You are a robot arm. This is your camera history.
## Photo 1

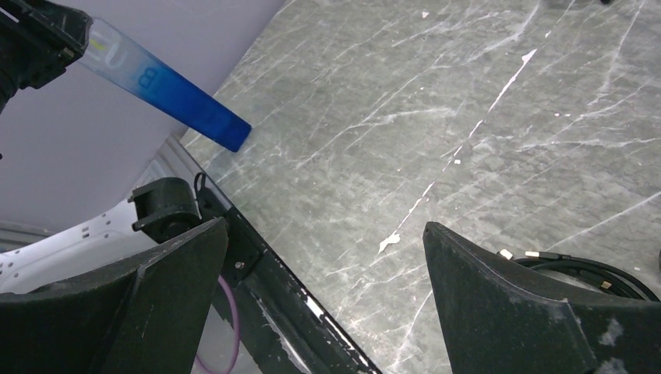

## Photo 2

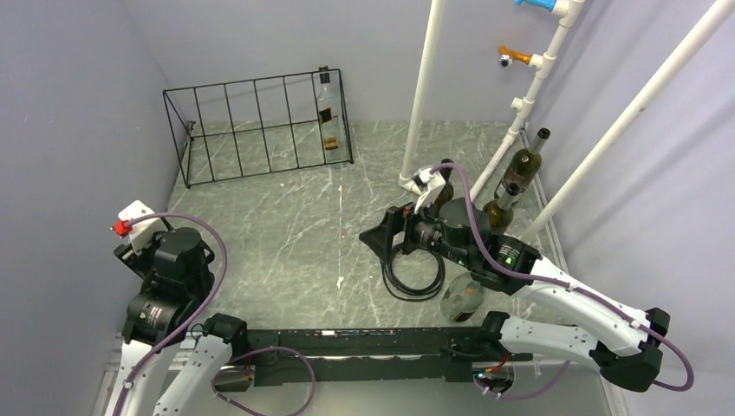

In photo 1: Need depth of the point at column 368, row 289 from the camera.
I'd say 42.4 cm.

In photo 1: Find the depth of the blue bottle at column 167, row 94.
I'd say 49.4 cm.

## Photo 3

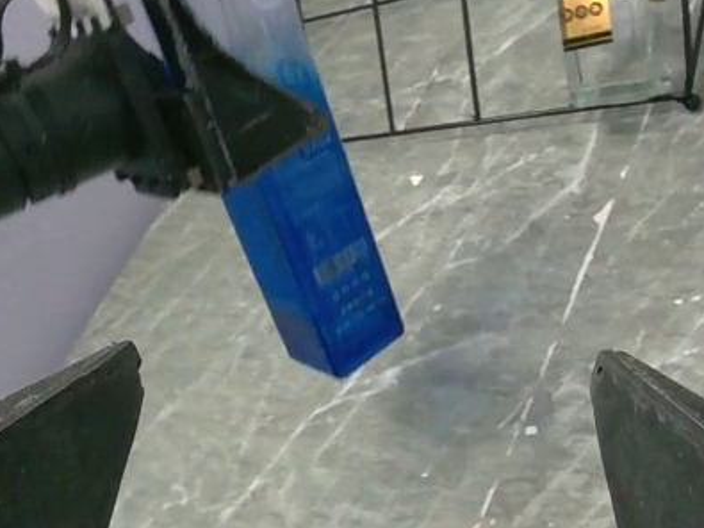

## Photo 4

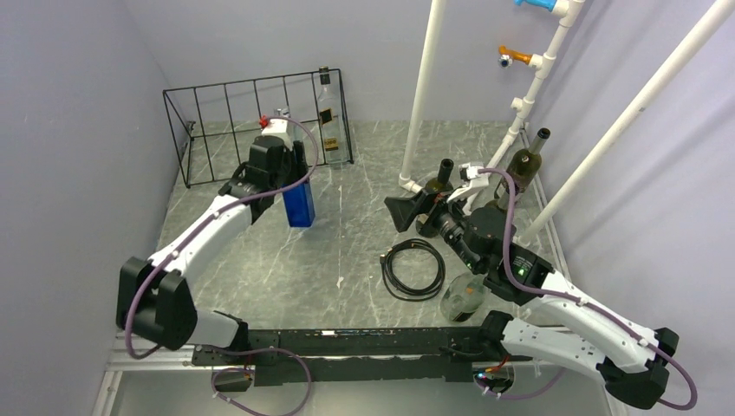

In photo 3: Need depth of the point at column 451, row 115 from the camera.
68.1 cm or so.

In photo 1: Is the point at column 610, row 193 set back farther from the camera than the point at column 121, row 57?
no

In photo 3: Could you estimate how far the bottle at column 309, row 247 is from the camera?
44.0 cm.

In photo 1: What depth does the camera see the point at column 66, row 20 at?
Estimated at 34.8 cm.

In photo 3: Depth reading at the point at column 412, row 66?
The point at column 412, row 66 sits about 74.9 cm away.

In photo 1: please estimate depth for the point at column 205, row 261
Approximately 12.6 cm.

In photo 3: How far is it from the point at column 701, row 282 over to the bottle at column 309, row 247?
Roughly 24.4 cm.

